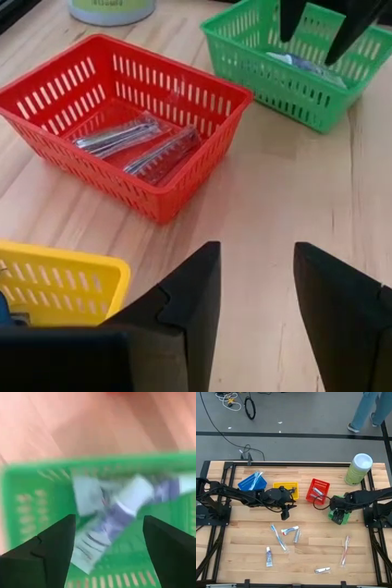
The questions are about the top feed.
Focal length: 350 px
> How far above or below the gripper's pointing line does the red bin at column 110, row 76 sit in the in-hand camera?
Approximately 5.1 cm up.
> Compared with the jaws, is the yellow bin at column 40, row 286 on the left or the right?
Left, I think.
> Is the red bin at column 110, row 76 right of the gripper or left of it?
Left, judging by the image.
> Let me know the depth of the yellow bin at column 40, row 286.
I'd estimate 18.6 cm.
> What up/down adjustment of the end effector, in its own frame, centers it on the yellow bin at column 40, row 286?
You need 5.1 cm down.
